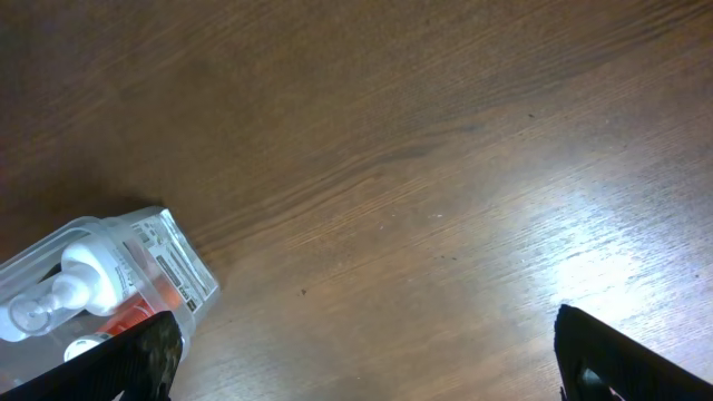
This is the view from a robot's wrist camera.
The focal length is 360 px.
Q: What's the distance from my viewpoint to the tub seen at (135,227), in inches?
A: 11.5 inches
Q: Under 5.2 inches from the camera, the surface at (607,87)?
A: no
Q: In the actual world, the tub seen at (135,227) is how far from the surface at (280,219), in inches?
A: 4.8 inches
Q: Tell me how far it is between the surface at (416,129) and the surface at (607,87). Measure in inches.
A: 6.6 inches
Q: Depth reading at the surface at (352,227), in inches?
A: 13.8 inches
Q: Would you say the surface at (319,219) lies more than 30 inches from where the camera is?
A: no
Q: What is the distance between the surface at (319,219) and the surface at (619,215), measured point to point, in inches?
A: 11.0 inches
